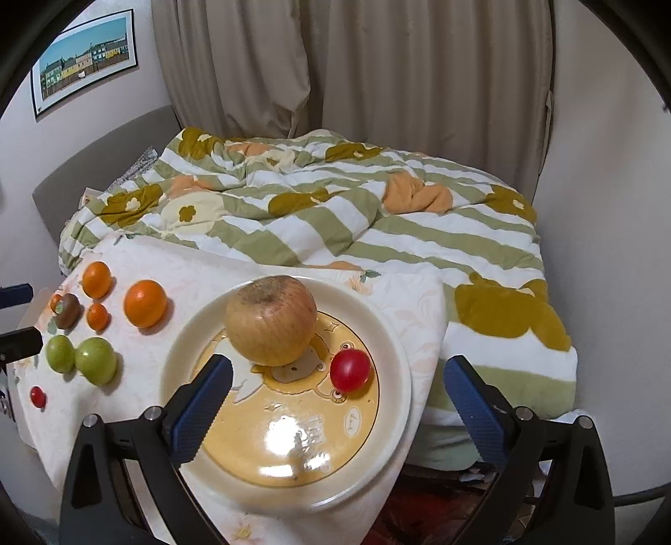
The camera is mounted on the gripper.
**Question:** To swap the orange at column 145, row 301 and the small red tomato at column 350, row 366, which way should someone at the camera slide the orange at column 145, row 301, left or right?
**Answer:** right

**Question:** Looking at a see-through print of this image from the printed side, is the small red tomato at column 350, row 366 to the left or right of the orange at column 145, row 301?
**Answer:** right

